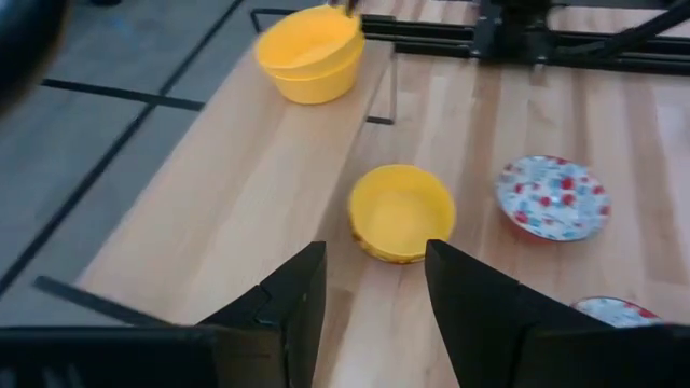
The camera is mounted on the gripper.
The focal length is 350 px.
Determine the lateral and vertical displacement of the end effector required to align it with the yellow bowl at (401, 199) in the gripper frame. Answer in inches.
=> right by 2 in, down by 4 in
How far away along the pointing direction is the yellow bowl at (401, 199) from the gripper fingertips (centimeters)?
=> 33 cm
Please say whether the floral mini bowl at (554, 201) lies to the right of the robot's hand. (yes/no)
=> yes
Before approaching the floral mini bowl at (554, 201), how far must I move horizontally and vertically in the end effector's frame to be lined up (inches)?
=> right by 10 in, down by 4 in
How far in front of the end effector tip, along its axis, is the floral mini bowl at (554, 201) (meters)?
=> 0.32 m
